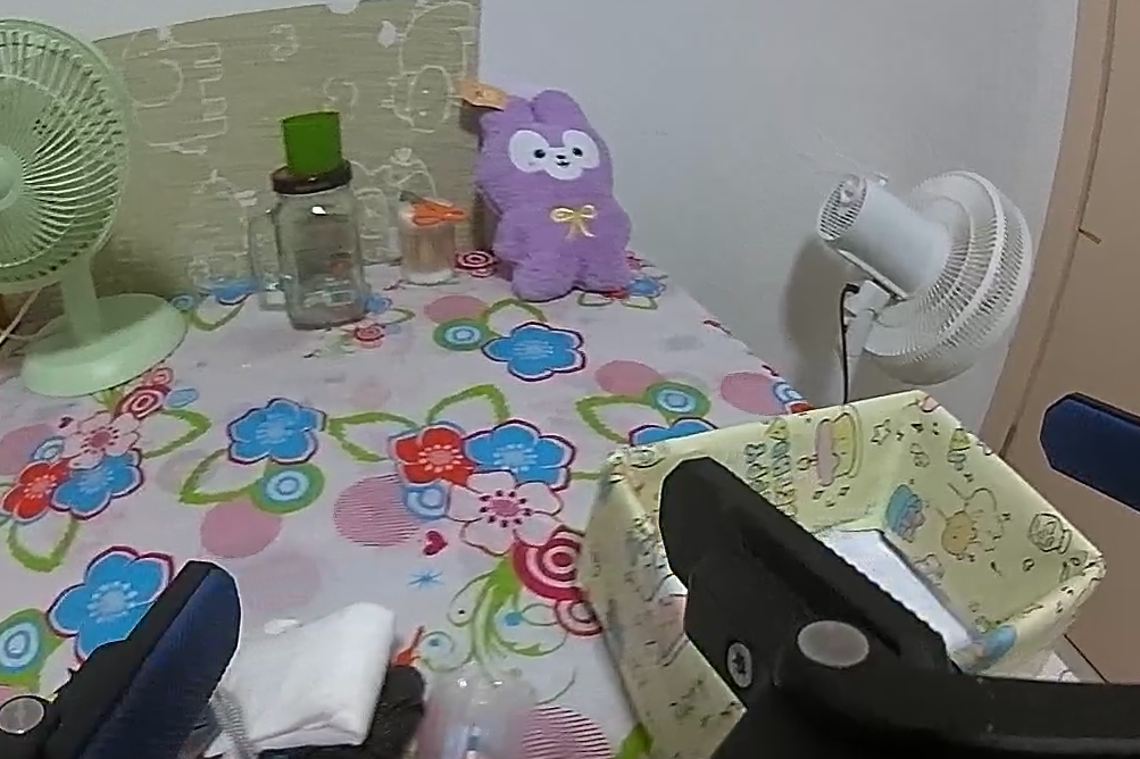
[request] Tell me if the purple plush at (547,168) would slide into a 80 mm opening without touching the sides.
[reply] no
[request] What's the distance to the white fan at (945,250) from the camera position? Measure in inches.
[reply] 29.2 in
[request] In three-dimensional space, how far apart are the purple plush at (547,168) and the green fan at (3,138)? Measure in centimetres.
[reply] 47.9 cm
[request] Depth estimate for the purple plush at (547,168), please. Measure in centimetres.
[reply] 65.2 cm
